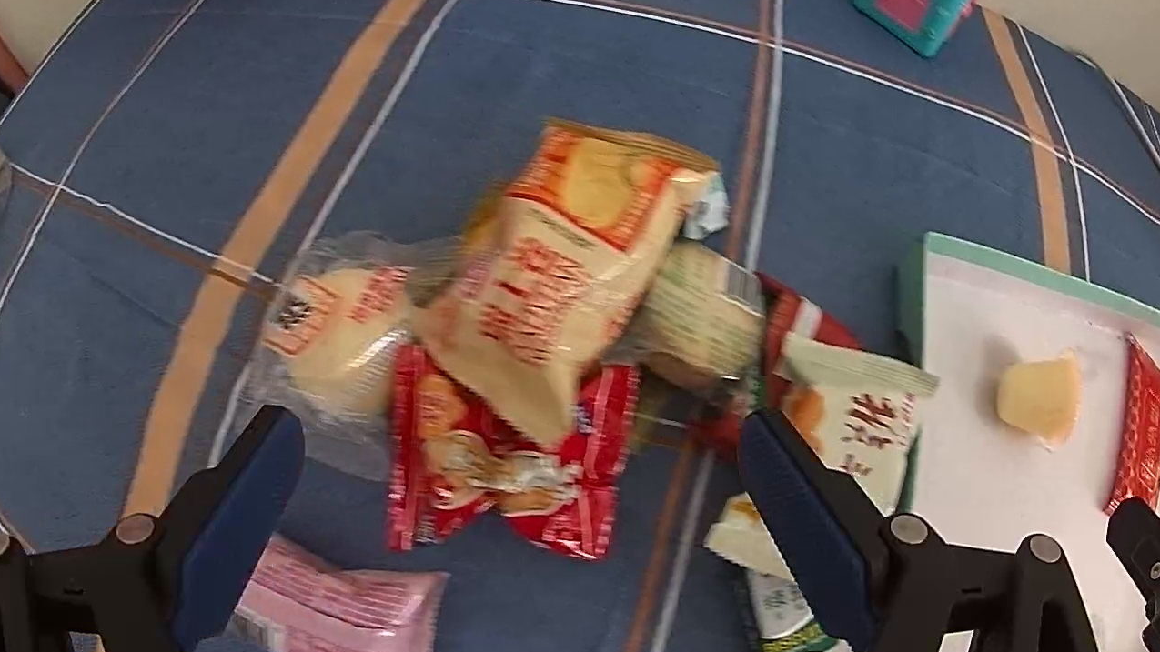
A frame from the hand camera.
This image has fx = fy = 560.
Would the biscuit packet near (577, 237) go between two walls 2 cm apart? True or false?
false

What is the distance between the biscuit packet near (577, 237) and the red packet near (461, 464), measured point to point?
around 7.9 cm

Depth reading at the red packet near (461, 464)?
around 16.5 cm

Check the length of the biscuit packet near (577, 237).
around 9.9 cm

